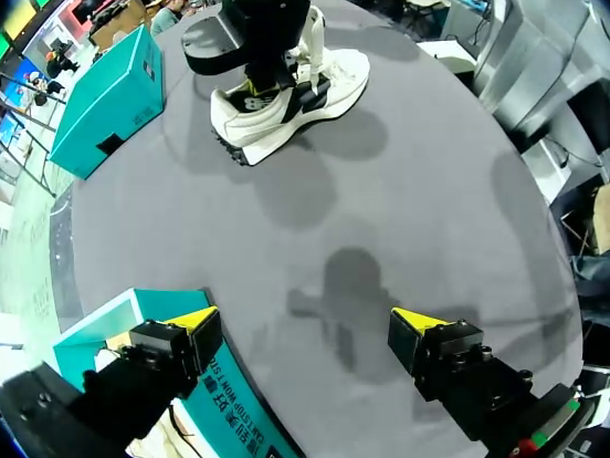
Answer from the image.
Is the gap between the camera and the shoe near (303, 96) smaller than 50 centimeters? Answer in JSON.

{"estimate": true}

The surface at (343, 72) is how far from the shoe near (303, 96) (cm)? No need to be exact. Answer in JSON.

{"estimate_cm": 9}

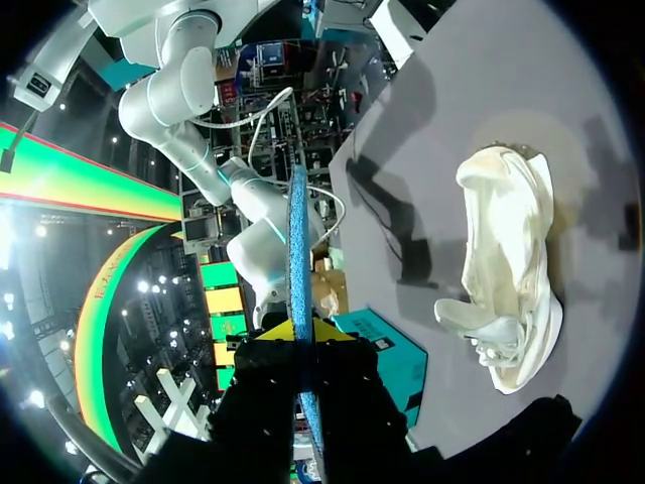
Is the gap between the camera and the surface at (151, 258) smaller than 1000 centimeters? Answer in JSON.

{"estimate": true}

The surface at (228, 80) is how far from the insole near (299, 253) (cm)? No need to be exact. Answer in JSON.

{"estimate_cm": 690}

